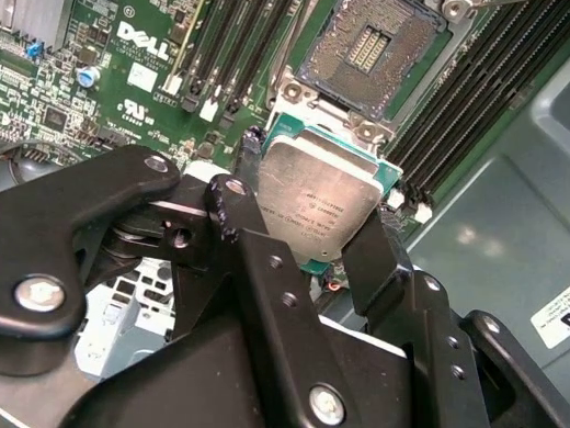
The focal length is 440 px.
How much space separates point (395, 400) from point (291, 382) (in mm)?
29

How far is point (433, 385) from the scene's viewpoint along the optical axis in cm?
8.0

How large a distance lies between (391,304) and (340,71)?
0.14m

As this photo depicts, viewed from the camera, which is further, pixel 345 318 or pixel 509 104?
pixel 345 318

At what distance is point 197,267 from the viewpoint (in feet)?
0.36

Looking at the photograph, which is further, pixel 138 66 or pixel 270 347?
pixel 138 66

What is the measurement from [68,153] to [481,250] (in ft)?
0.77

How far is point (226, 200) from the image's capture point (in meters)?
0.10

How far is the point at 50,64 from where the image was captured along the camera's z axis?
0.22 m

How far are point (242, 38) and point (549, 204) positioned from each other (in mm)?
163

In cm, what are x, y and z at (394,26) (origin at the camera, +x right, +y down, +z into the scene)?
(5.2, -9.0, 20.9)

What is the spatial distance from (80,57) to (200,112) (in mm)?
65

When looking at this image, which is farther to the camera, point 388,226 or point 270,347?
point 388,226

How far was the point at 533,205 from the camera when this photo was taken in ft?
0.67

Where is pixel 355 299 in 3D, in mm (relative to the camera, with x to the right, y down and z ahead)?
(22, 27, 137)

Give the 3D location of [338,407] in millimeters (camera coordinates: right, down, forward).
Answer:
(8, 28, 63)

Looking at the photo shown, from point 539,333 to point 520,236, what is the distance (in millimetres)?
49

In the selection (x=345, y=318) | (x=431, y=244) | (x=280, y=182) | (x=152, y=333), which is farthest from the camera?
(x=345, y=318)

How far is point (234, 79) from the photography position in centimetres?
22.4

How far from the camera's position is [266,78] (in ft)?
0.74

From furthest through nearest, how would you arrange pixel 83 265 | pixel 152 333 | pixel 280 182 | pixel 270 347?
pixel 152 333, pixel 280 182, pixel 83 265, pixel 270 347

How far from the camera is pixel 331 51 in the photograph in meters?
0.21

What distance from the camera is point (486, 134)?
242mm
